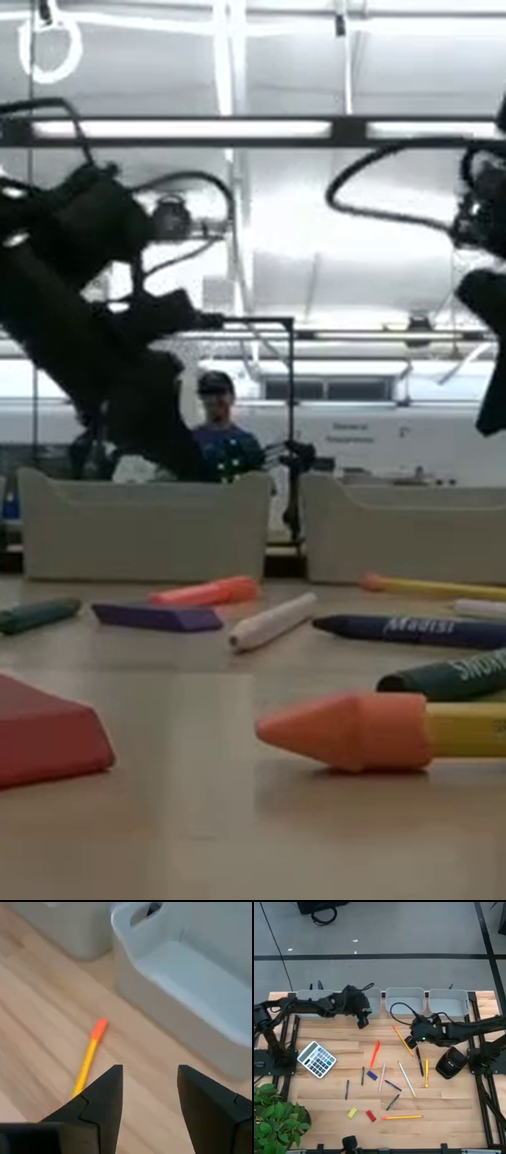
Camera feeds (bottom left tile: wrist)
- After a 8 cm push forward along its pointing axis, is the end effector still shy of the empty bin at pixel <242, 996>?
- yes
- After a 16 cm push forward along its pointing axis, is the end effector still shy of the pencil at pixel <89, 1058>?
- no
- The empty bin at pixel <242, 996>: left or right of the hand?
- right
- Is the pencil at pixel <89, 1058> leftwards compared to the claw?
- yes
